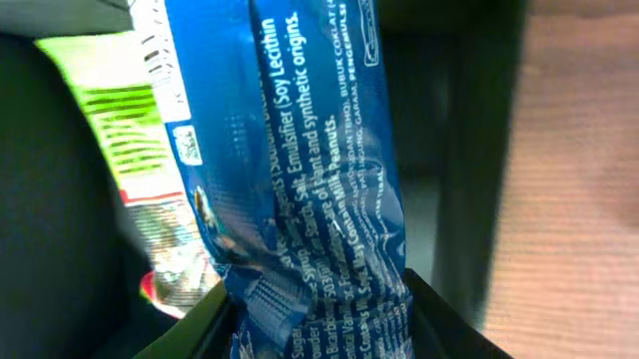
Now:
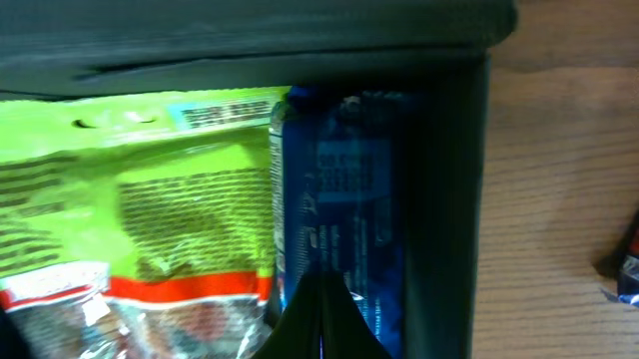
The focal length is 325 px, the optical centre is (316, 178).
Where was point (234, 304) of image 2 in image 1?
hidden
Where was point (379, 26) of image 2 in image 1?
out of view
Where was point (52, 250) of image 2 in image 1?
[160, 158]
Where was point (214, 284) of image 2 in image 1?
hidden
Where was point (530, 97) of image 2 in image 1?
[595, 43]
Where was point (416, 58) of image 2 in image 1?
moved
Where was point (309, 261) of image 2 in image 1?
moved
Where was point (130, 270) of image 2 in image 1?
hidden
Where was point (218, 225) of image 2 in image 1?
hidden
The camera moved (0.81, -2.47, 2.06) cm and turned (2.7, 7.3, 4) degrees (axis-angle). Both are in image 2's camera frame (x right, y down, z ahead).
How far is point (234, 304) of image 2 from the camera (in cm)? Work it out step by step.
Match in image 1: hidden, so can't triangulate
Depth by eye ≈ 11.8 cm
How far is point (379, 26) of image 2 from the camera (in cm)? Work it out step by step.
Match in image 1: out of view, so can't triangulate
Depth by eye ≈ 5.9 cm
